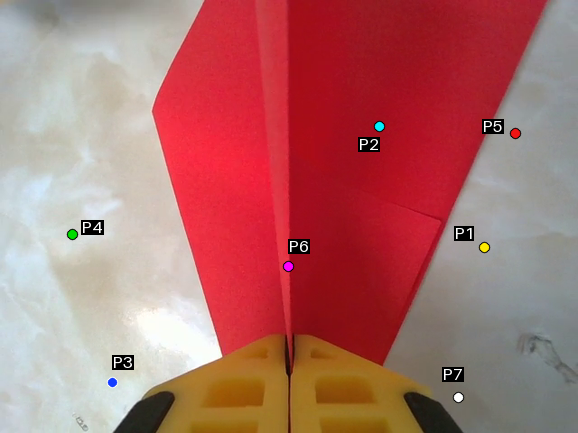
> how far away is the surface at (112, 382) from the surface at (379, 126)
A string stretched from the surface at (379, 126) to the surface at (112, 382) would measure 11.1 cm.
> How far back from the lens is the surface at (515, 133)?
In this image, the depth of the surface at (515, 133) is roughly 9.0 cm.
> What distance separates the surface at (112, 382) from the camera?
Relative to the camera, the surface at (112, 382) sits at a depth of 11.0 cm.
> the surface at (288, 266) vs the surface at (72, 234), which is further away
Of the surface at (288, 266) and the surface at (72, 234), the more distant from the viewpoint is the surface at (72, 234).
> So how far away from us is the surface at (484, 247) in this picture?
From the viewpoint of this photo, the surface at (484, 247) is 8.9 cm away.
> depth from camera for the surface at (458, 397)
The surface at (458, 397) is at a depth of 8.6 cm.
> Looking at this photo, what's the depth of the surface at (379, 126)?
Seen from the camera, the surface at (379, 126) lies at a depth of 9.7 cm.
